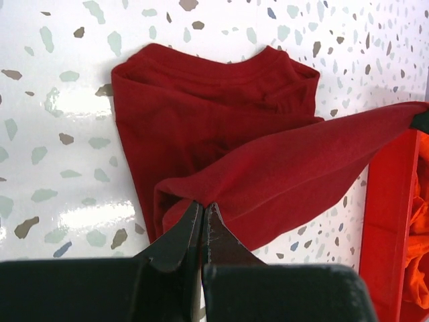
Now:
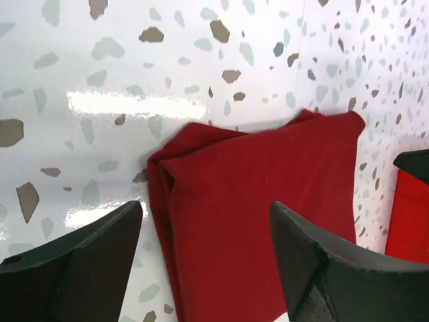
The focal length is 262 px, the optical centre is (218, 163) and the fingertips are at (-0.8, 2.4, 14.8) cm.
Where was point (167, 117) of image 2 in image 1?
[127, 35]
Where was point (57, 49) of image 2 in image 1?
out of view
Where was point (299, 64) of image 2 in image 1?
[258, 1]
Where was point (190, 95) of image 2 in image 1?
[148, 18]
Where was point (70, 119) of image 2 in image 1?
[27, 26]
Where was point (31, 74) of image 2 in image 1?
out of view
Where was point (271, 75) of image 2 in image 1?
[230, 8]
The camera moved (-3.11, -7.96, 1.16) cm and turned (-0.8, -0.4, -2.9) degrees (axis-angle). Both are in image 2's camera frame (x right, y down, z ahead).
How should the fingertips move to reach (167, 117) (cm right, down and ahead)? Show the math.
Same point in image 1: (127, 35)
Lens distortion: small
Without the rotation = (127, 35) rotated by (0.8, 0.4, 2.9) degrees = (135, 26)
Parallax in y = 26 − 117 = -91 px
Pixels from centre = 26 − 163 = -137 px
Depth = (focal length × move down − pixels from centre × move ahead) / parallax = (262 × (-7.96) − (-137) × 1.16) / (-91) = (-2085.52 − (-158.92)) / (-91) = -1926.6 / (-91) = 21.2 cm
Right of the camera = (x − centre x) × depth / focal length = (167 − 218) × 21.2 / 262 = -4.1 cm
Down from the camera = (y − centre y) × depth / focal length = (117 − 163) × 21.2 / 262 = -3.7 cm
Offset = (right, down, depth) − fingertips = (-4.1, -3.7, 21.2) − (-0.8, 2.4, 14.8) = (-3.3, -6.1, 6.4) cm
Between the fingers? no
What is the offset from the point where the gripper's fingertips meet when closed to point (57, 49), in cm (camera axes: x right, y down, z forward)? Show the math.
Same point in image 1: out of view, so can't triangulate
Depth ≈ 16.5 cm
Right of the camera ≈ -10.3 cm
Down from the camera ≈ -7.3 cm
Offset = (right, down, depth) − fingertips = (-10.3, -7.3, 16.5) − (-0.8, 2.4, 14.8) = (-9.5, -9.7, 1.7) cm
Between the fingers? no
